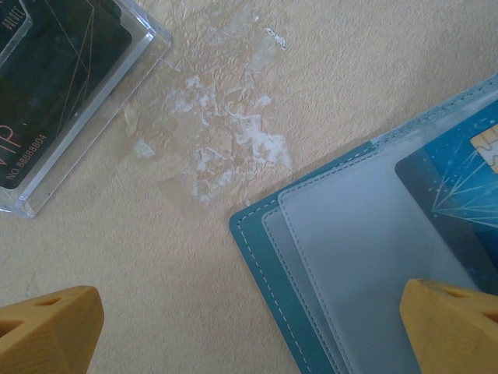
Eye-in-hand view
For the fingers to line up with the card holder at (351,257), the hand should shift 4 cm right.
